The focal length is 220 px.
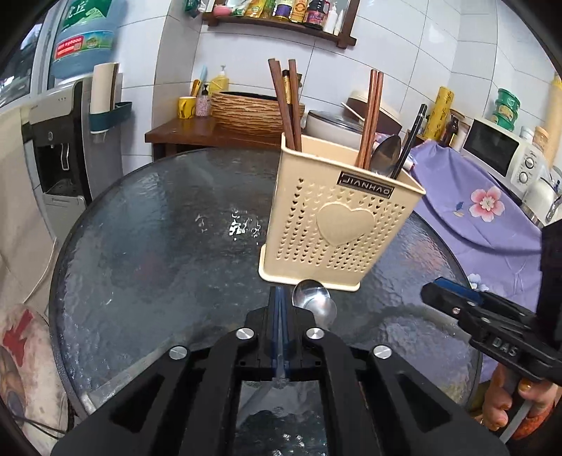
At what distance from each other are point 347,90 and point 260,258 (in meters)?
1.12

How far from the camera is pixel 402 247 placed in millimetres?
378

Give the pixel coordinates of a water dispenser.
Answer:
[59, 147]

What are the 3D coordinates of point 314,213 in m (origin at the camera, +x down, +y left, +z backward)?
(-0.020, -0.030, -0.191)

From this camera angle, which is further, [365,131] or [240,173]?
[240,173]

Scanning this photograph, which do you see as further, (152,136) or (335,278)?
(152,136)

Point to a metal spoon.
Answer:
(314, 305)

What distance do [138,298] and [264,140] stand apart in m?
0.66

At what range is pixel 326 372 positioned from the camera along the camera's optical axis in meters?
0.06

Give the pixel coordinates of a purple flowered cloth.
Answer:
(484, 224)

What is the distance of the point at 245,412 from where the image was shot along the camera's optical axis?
13.5 cm

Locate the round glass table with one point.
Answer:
[158,245]

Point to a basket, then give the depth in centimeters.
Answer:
(246, 112), 64.2 centimeters

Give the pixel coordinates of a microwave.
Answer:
(505, 154)

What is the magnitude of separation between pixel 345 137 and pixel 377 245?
61.3 centimetres

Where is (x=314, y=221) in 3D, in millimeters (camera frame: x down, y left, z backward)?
(-14, -31, -195)

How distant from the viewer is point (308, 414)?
141 millimetres

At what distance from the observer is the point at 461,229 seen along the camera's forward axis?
57.8 cm

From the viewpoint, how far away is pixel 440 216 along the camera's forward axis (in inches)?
24.88

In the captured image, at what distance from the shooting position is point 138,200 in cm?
31.7

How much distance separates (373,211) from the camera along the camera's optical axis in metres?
0.19

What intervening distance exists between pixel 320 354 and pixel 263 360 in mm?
23

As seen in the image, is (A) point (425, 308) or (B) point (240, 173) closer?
(A) point (425, 308)
